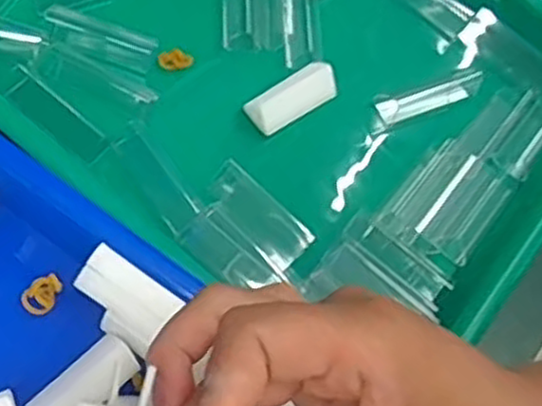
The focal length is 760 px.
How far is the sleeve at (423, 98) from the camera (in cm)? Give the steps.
Endpoints: (377, 115), (482, 81)
Actual size ≈ 5.7 cm
Size in pixels = √((482 − 377)² + (115 − 81)²) = 110 px
Depth = focal length × actual size ÷ size in pixels = 760 × 5.7 ÷ 110 = 39.4 cm
